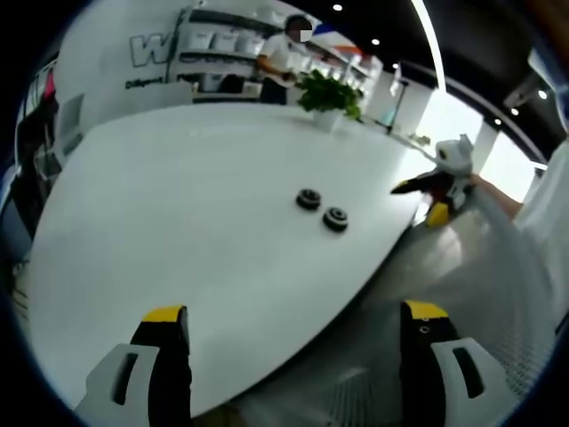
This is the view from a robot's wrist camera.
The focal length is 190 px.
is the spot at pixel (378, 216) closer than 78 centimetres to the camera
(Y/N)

Y

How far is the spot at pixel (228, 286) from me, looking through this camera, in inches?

7.2 inches

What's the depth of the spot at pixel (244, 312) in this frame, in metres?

0.166 metres

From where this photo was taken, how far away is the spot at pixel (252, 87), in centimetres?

208.4 centimetres

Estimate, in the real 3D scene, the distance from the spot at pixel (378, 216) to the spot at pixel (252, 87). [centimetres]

256.4 centimetres

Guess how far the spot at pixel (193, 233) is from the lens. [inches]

8.7 inches

